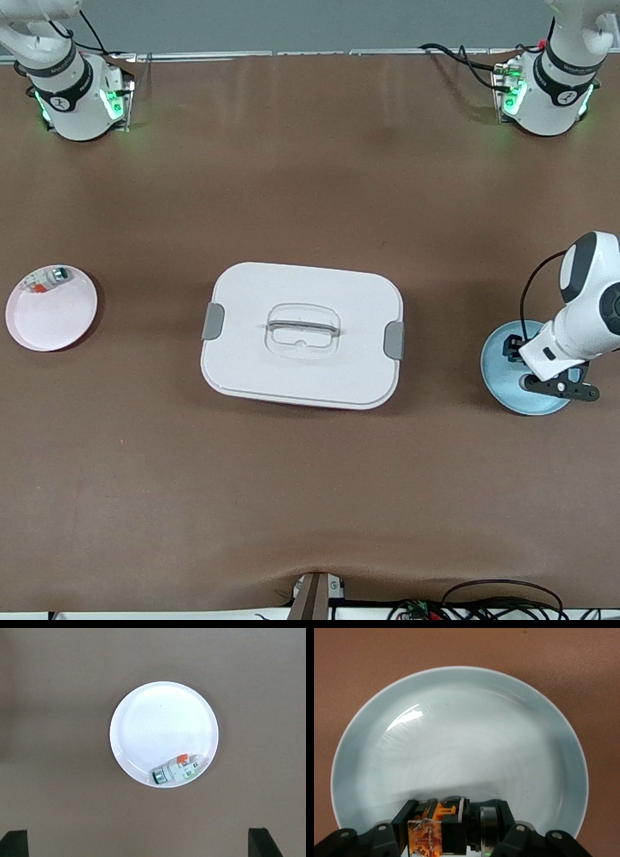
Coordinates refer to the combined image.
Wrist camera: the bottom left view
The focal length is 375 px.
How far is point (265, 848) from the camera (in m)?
0.128
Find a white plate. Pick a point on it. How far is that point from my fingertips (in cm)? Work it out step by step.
Where the fingertips would meet: at (138, 836), depth ≈ 16.4 cm
White plate: at (156, 719), depth ≈ 64.0 cm
Ahead = object depth − fingertip depth = 64.0 − 16.4 = 47.6 cm
Right of the fingertips ≈ 0.0 cm
Down from the fingertips ≈ -2.7 cm
Total distance = √(ahead² + right² + down²) = √(47.6² + 0.0² + (-2.7)²) = 47.7 cm
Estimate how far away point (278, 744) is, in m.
0.643
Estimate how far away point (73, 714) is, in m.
0.655
